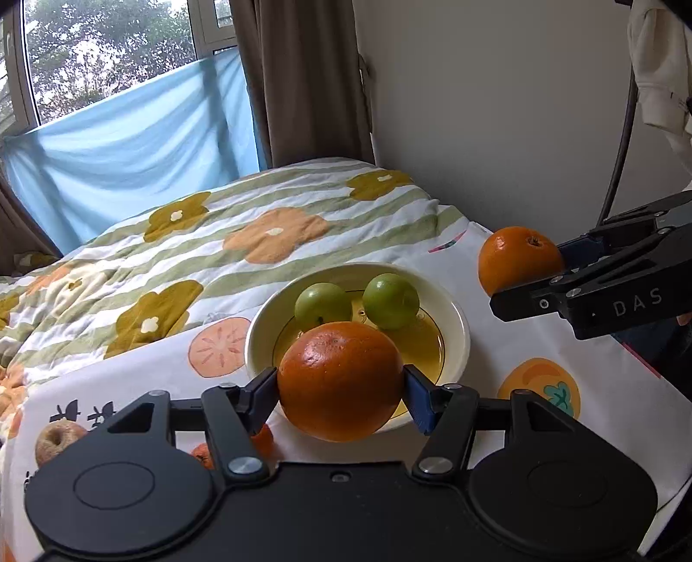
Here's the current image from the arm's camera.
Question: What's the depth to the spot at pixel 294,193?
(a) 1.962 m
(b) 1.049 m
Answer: b

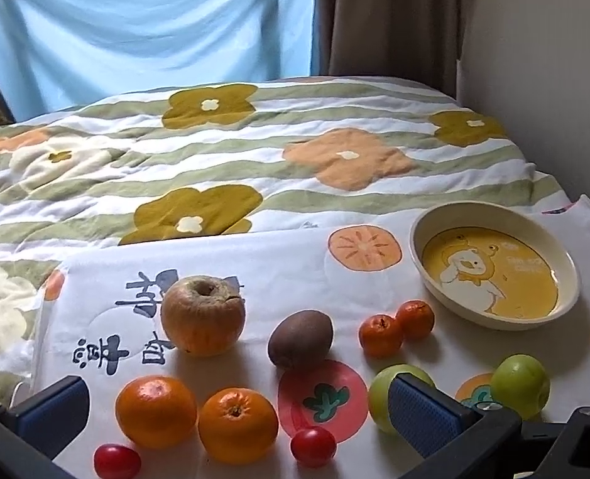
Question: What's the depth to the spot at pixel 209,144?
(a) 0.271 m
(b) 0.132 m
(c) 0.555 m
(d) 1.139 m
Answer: d

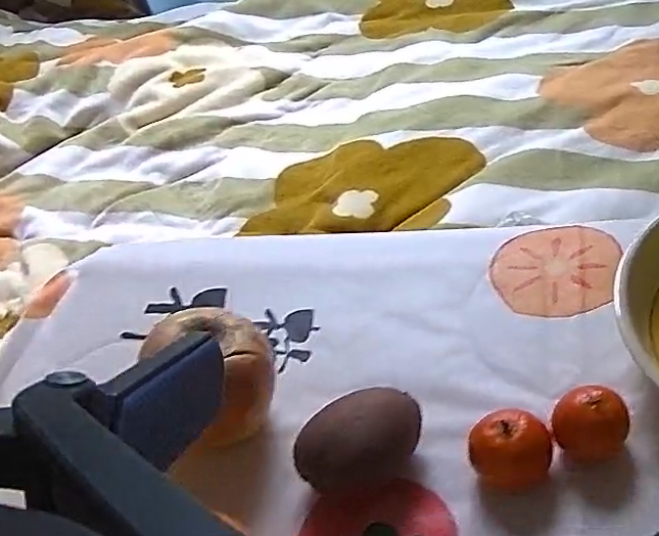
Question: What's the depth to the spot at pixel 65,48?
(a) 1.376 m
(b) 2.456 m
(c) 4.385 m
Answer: a

